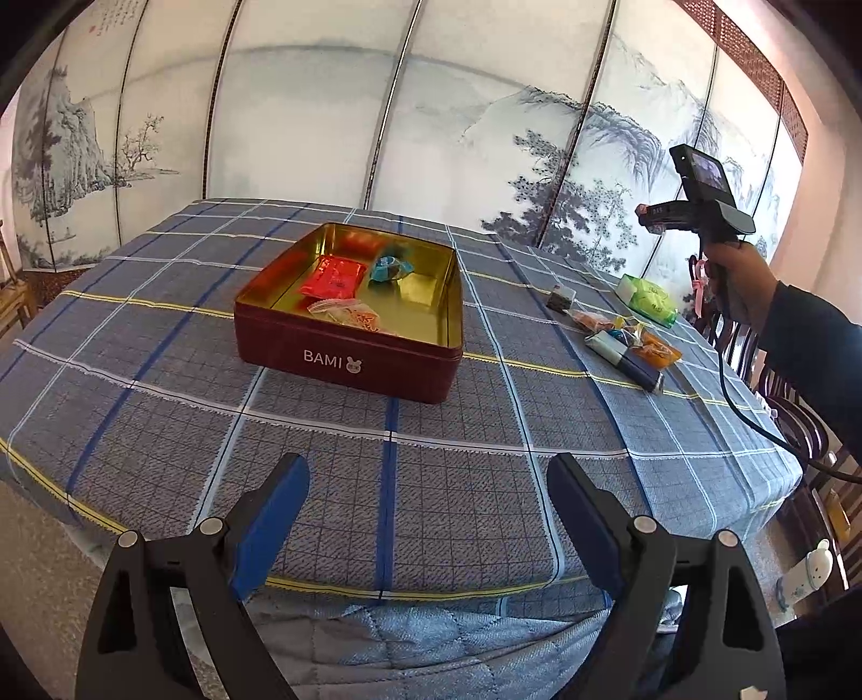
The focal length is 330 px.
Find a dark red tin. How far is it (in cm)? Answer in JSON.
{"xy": [345, 353], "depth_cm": 22.9}
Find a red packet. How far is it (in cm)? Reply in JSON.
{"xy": [332, 278], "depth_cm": 34.8}
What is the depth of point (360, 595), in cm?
14.2
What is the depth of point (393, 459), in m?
0.205
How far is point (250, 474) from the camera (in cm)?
16.7
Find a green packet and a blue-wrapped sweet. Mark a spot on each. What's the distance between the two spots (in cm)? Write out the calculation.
Green packet: pixel (650, 299), depth ≈ 58.3 cm
Blue-wrapped sweet: pixel (387, 267), depth ≈ 38.0 cm
Gap in the image plane ≈ 52.0 cm
Depth gap = 58.3 - 38.0 = 20.3 cm
Straight-line distance = √(gap in the image plane² + depth gap²) = √(52.0² + 20.3²) = 55.8 cm
